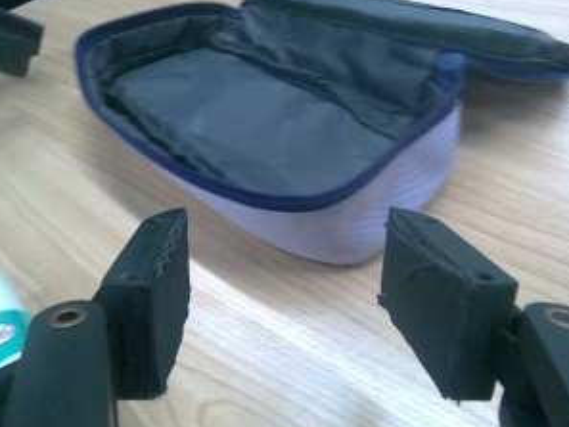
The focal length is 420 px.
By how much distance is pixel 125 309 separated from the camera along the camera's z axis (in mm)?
67

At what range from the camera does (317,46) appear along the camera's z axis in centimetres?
25.6

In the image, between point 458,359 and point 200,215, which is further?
point 200,215

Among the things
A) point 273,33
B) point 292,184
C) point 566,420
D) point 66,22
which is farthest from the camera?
point 66,22

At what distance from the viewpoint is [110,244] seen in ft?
0.625

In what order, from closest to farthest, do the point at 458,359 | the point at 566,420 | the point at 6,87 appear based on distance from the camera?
the point at 566,420 < the point at 458,359 < the point at 6,87

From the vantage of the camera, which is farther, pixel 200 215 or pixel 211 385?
pixel 200 215

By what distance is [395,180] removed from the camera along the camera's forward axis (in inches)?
6.34

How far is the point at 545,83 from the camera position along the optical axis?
24.6 centimetres

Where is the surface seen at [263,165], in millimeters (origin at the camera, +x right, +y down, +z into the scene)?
(-11, -24, 210)

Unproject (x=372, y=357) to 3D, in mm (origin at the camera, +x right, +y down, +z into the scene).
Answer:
(30, 50, 146)

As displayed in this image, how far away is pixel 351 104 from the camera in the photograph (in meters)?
0.234

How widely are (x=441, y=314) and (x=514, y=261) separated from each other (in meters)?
0.107

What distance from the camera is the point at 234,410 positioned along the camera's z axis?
0.136 m

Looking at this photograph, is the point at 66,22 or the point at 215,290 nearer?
the point at 215,290

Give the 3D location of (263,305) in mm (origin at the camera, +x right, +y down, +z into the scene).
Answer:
(-8, 36, 163)

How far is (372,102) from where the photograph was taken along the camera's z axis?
232 mm

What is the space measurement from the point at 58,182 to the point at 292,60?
0.160 metres

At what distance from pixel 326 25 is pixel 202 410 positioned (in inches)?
8.55

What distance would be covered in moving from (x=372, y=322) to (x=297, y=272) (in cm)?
3.5

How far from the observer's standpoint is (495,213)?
7.26 inches

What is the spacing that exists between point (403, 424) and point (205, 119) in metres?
0.176

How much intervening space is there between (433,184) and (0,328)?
178 mm
